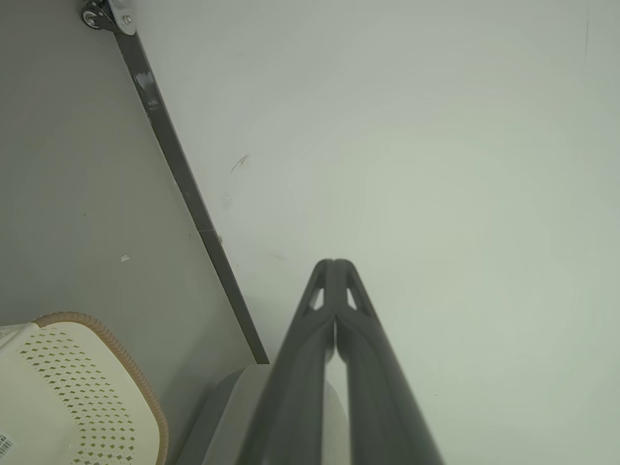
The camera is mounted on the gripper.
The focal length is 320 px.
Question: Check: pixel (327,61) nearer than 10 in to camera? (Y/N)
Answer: N.

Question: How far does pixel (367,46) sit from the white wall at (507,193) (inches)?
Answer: ~16.3 in.

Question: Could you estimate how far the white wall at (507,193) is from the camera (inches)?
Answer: ~25.0 in.

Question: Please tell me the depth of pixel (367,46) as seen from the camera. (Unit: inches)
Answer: ~21.8 in.

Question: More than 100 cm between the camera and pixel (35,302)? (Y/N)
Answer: N.

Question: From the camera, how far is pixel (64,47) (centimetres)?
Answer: ~51.1 cm.

